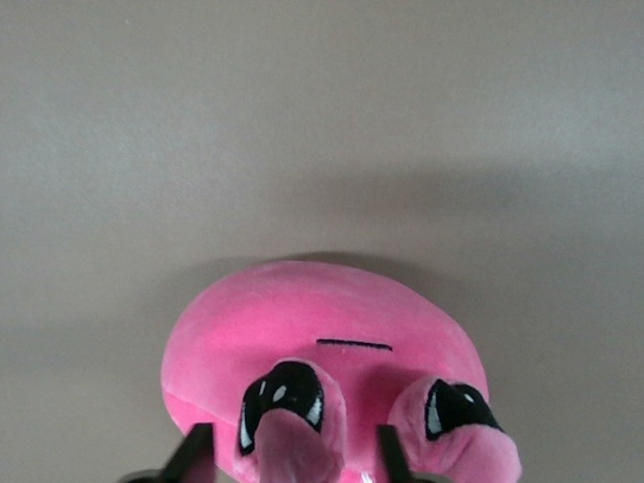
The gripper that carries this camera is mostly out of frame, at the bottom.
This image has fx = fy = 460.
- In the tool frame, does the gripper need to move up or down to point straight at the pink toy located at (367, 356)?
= up
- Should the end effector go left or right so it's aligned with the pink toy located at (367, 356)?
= right
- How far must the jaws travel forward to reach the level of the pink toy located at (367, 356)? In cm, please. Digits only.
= 4.2
